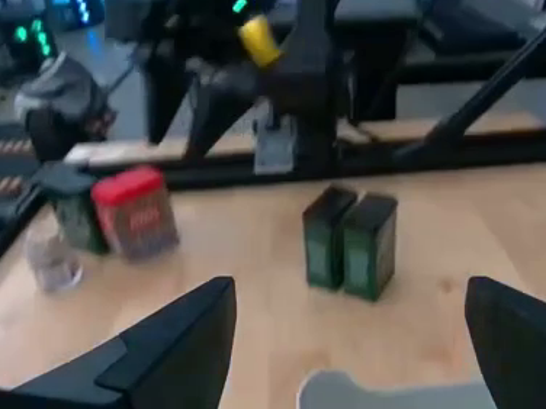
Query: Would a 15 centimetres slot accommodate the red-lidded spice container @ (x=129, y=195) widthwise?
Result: Yep.
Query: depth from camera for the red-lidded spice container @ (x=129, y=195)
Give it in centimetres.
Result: It's roughly 45.4 centimetres from the lens.
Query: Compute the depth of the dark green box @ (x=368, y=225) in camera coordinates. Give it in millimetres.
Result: It's roughly 384 millimetres from the lens.
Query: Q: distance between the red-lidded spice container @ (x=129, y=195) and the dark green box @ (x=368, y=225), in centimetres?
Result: Looks like 23.3 centimetres.
